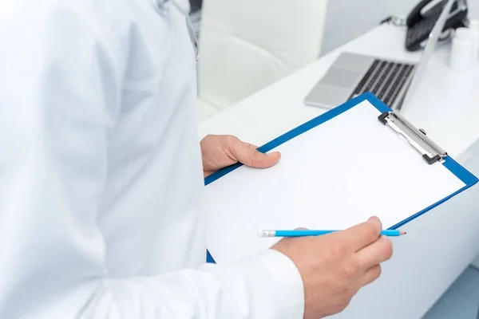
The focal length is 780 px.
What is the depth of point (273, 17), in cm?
160.0
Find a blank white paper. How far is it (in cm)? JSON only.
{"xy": [324, 184], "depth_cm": 109.1}
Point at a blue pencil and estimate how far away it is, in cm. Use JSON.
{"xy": [314, 233], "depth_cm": 98.2}
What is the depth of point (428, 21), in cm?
152.4
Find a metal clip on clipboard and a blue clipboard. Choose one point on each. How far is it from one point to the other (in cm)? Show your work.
Metal clip on clipboard: at (413, 137), depth ≈ 111.9 cm
Blue clipboard: at (384, 119), depth ≈ 114.4 cm
Difference across the image ≈ 4.7 cm
Depth difference = 114.4 - 111.9 = 2.5 cm
Distance = sqrt(difference across the image^2 + depth difference^2) = sqrt(4.7^2 + 2.5^2) = 5.3 cm
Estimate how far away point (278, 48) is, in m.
1.626
